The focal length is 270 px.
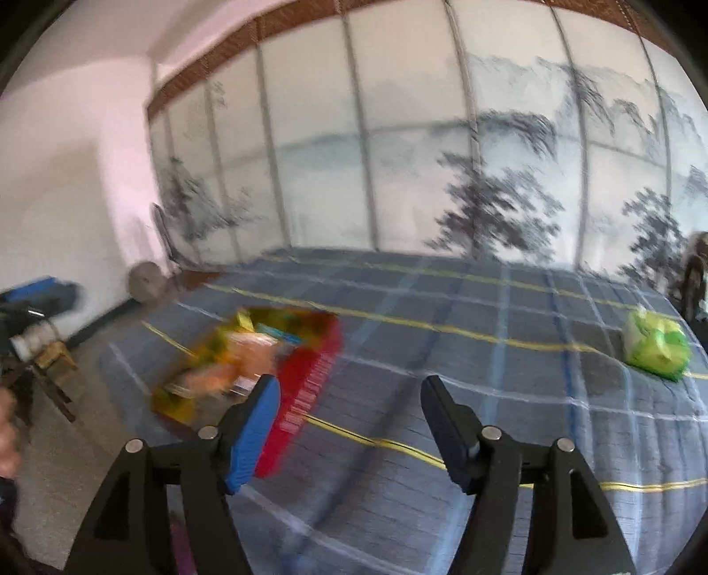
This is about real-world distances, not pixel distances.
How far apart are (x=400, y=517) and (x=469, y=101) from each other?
1197 mm

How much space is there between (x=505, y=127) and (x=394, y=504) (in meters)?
1.161

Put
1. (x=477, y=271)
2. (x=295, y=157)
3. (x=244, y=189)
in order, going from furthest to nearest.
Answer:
(x=244, y=189)
(x=295, y=157)
(x=477, y=271)

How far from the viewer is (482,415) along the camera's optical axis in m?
0.249

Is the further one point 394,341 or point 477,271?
point 477,271

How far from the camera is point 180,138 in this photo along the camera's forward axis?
4.685 ft

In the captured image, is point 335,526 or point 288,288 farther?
point 288,288

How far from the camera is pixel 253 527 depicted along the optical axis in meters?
0.165

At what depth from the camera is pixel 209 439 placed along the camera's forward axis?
0.227 feet

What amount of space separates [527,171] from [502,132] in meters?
0.181

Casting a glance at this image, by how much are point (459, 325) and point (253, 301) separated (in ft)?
1.387

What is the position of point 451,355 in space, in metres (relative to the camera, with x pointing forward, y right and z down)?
(0.344, 0.139, 0.067)

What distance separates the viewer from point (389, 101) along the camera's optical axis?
904 mm

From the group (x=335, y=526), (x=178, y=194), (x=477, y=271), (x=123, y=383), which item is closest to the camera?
(x=335, y=526)

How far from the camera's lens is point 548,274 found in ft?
1.726

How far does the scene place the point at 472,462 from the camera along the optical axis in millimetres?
64

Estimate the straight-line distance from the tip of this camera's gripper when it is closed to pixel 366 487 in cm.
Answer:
14.2

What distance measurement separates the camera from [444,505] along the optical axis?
0.172 metres

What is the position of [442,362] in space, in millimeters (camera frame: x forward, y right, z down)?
(335, 122, 73)

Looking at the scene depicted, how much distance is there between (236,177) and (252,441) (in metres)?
1.695

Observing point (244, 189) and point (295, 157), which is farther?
point (244, 189)

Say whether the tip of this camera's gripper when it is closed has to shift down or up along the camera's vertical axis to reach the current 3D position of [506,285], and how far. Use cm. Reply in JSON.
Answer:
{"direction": "up", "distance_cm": 7.8}

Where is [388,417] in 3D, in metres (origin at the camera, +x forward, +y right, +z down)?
(0.270, 0.043, 0.119)

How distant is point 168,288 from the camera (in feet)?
8.756

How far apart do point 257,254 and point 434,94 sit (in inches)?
53.08

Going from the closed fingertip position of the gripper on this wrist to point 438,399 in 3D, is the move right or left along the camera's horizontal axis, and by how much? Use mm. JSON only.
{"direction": "right", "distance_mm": 32}

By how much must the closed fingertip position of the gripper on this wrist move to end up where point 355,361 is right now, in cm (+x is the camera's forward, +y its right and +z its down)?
(23.2, 0.9, 3.9)
